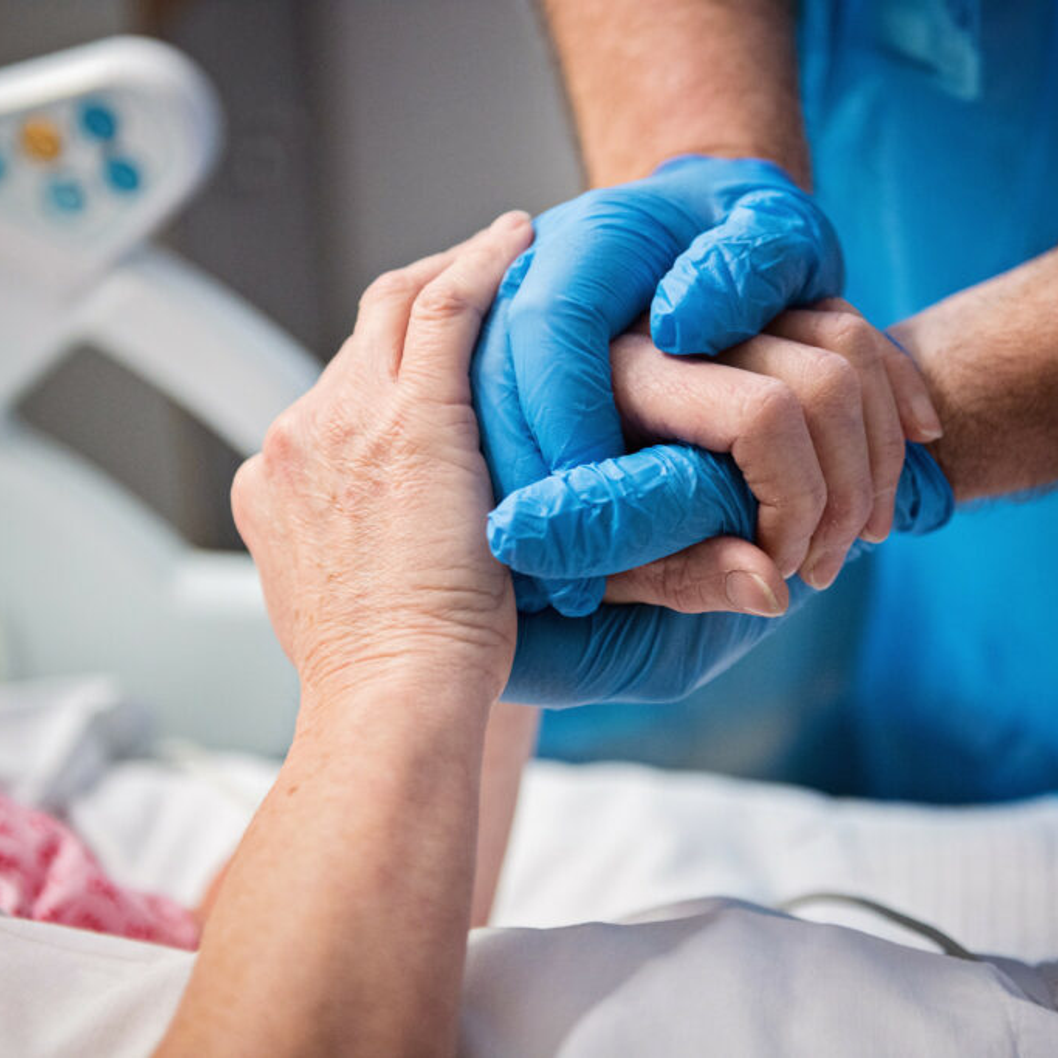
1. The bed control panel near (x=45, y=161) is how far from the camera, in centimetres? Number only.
60.4
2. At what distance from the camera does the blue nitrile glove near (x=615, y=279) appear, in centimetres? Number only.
42.2
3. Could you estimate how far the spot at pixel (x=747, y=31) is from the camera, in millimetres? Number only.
567
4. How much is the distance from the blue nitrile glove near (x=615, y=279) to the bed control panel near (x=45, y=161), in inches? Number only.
11.9
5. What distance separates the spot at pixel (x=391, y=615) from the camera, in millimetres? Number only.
397
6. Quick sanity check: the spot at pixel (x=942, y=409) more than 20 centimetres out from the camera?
yes
